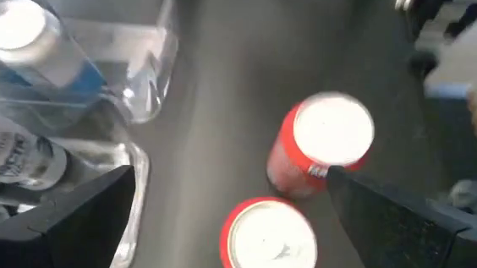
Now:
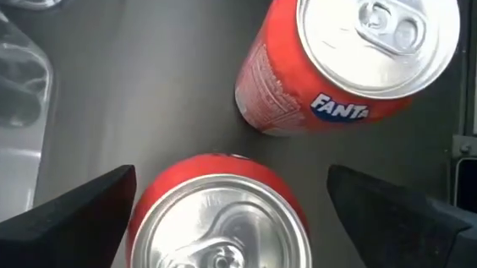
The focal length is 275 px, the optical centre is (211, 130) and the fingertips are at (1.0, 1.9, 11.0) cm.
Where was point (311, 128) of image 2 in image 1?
[313, 185]
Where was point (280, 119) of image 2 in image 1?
[295, 183]
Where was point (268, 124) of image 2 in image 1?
[290, 187]
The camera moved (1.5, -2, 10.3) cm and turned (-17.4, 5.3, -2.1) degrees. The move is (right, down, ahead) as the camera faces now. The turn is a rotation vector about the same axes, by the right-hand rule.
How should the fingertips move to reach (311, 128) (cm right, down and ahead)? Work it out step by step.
Match in image 1: (313, 185)
Lens distortion: small
Corrected for the turn = (313, 185) rotated by (17.4, -5.3, 2.1) degrees = (283, 103)
Disparity in x = 283 − 311 = -28 px
Pixels from centre = 283 − 211 = 72 px
Depth = (focal length × move right − pixels from centre × move ahead) / disparity = (275 × 1.5 − 72 × 10.3) / (-28) = (412.5 − 741.6) / (-28) = -329.1 / (-28) = 11.8 cm
Right of the camera = (x − centre x) × depth / focal length = (311 − 211) × 11.8 / 275 = 4.3 cm
Down from the camera = (y − centre y) × depth / focal length = (128 − 130) × 11.8 / 275 = -0.1 cm
Offset = (right, down, depth) − fingertips = (4.3, -0.1, 11.8) − (1.0, 1.9, 11.0) = (3.3, -2.0, 0.8) cm
Between the fingers? maybe
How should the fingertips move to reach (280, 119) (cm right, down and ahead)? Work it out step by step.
Match in image 1: (295, 183)
Lens distortion: small
Corrected for the turn = (295, 183) rotated by (17.4, -5.3, 2.1) degrees = (266, 101)
Disparity in y = 101 − 119 = -18 px
Pixels from centre = 101 − 130 = -29 px
Depth = (focal length × move down − pixels from centre × move ahead) / disparity = (275 × (-2) − (-29) × 10.3) / (-18) = (-550 − (-298.7)) / (-18) = -251.3 / (-18) = 14.0 cm
Right of the camera = (x − centre x) × depth / focal length = (280 − 211) × 14.0 / 275 = 3.5 cm
Down from the camera = (y − centre y) × depth / focal length = (119 − 130) × 14.0 / 275 = -0.6 cm
Offset = (right, down, depth) − fingertips = (3.5, -0.6, 14.0) − (1.0, 1.9, 11.0) = (2.5, -2.5, 3.0) cm
Between the fingers? no
